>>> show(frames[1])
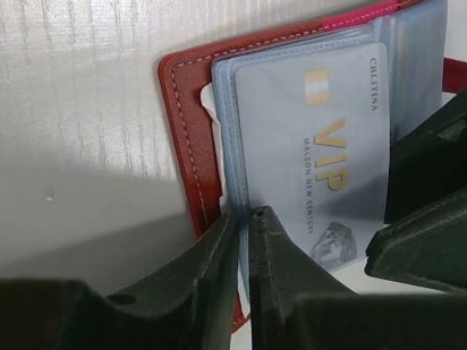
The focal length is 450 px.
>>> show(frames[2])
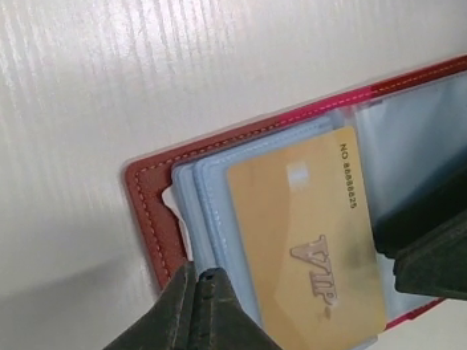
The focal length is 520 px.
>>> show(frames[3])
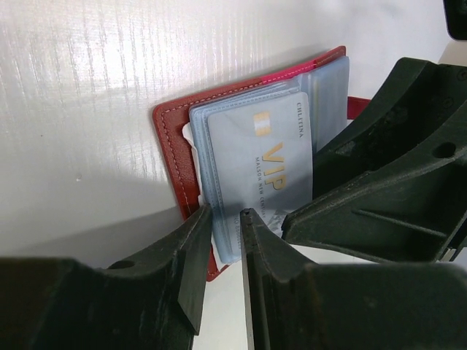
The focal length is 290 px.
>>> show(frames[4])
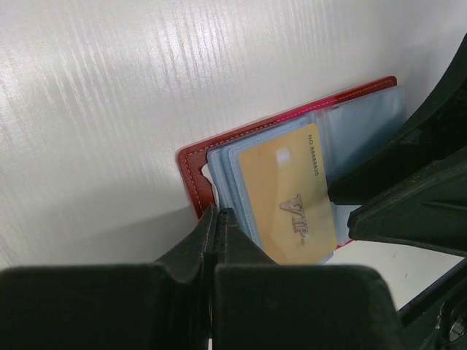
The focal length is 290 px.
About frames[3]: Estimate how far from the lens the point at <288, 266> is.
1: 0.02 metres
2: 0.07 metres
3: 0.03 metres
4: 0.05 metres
2
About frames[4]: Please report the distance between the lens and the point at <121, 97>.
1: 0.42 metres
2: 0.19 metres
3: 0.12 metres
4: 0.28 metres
3
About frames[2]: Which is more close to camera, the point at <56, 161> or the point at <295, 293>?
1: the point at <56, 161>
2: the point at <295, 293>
1
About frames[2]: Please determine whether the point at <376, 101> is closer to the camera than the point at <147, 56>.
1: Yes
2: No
2
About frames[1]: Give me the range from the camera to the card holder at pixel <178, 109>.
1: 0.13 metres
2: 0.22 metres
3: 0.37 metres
1
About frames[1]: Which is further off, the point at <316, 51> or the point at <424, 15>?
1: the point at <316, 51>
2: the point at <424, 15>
2
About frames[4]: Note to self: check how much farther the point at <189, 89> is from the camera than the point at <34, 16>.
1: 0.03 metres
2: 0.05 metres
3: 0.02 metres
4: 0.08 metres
1
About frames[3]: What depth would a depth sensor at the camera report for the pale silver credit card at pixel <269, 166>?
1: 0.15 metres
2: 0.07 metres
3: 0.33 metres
1
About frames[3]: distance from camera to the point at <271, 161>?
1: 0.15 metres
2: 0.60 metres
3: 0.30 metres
1
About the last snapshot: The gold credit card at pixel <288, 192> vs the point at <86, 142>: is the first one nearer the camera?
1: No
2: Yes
1
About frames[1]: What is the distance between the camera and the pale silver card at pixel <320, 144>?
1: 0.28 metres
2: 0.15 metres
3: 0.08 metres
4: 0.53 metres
2
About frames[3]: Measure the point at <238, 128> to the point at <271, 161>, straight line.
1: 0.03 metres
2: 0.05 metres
1
